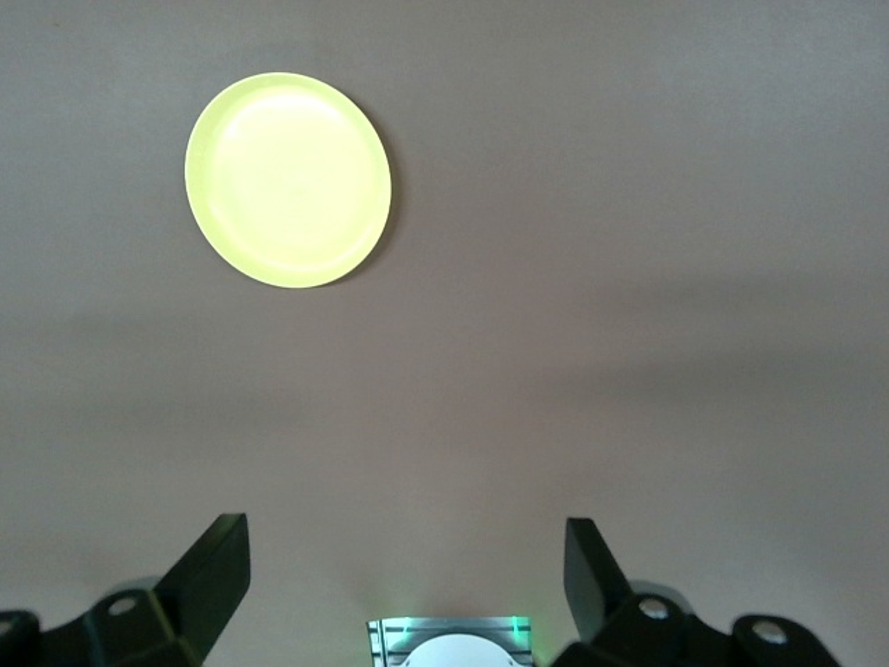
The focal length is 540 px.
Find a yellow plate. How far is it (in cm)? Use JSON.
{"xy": [288, 181], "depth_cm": 49.1}
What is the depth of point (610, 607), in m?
0.112
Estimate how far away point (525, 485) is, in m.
0.579
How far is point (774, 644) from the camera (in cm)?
9.2
